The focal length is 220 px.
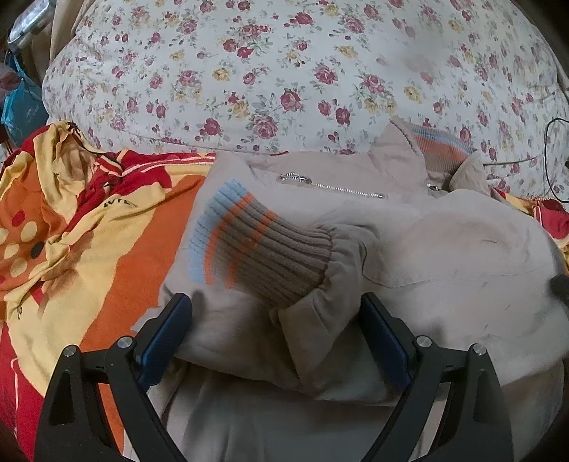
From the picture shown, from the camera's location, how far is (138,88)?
257mm

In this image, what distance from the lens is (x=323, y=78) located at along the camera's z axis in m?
0.234

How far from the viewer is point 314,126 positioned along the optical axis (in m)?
0.259

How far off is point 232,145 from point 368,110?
0.612 feet

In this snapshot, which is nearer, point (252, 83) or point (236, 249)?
point (236, 249)

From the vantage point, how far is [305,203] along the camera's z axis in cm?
17.9

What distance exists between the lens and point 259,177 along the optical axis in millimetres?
211

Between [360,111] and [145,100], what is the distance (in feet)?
1.061

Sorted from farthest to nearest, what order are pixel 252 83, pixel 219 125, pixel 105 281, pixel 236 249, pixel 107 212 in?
pixel 219 125
pixel 252 83
pixel 107 212
pixel 105 281
pixel 236 249

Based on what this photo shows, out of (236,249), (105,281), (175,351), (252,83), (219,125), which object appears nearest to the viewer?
(175,351)

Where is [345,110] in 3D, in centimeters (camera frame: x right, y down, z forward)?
(7.8, -15.1, 24.4)

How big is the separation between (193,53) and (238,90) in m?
0.116

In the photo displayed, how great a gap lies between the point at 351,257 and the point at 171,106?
32.3 centimetres

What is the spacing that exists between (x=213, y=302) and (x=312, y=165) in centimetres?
16.9

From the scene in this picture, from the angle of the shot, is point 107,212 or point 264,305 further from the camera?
point 107,212

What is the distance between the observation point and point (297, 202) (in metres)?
0.182

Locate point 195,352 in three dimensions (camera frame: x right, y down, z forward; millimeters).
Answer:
(-40, 56, 86)

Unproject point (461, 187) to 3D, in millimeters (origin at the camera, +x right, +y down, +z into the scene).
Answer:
(212, -53, 201)

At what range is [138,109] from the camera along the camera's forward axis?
0.877ft

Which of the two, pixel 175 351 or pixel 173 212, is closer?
pixel 175 351

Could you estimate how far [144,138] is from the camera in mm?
287

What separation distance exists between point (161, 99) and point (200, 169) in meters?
0.153

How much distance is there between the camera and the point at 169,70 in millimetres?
249
